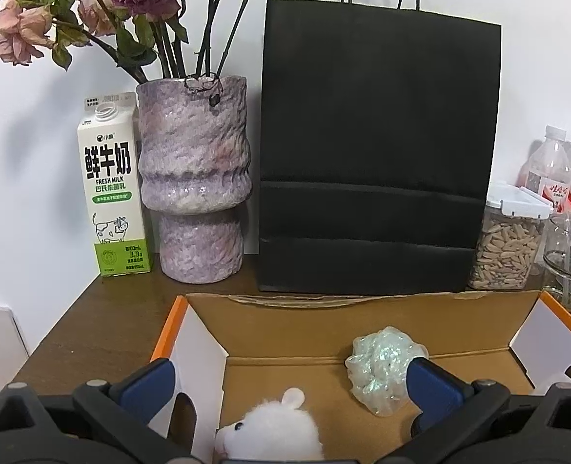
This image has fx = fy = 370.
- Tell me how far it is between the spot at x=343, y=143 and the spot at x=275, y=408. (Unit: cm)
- 27.1 cm.
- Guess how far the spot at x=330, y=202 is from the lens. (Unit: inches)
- 15.5 in.
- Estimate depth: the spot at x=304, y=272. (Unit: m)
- 0.420 m.
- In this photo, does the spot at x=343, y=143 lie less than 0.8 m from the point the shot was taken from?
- Yes.
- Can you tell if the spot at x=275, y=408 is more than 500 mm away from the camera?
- No.
